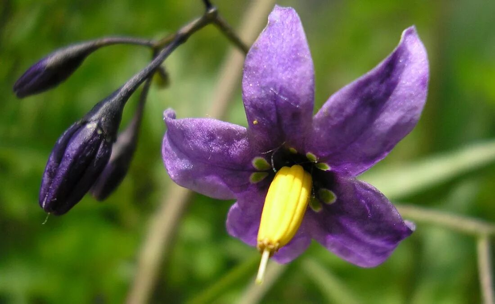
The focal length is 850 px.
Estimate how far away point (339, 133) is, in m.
0.049
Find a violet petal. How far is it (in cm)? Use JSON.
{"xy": [279, 83], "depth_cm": 4.8}
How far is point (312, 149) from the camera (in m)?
0.051
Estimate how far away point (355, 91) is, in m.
0.047
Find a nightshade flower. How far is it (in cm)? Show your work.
Position in the image: (305, 150)
Endpoints: (209, 196), (425, 87)
Span in the image = √((425 − 209)² + (196 − 87)²) = 242 px
Actual span ≈ 1.4 cm
Distance from the camera = focal length × actual span / span in the image = 850 × 1.4 / 242 = 4.9 cm
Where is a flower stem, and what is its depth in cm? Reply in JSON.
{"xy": [123, 41], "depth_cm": 5.8}
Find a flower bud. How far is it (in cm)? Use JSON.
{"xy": [82, 155], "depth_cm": 5.1}
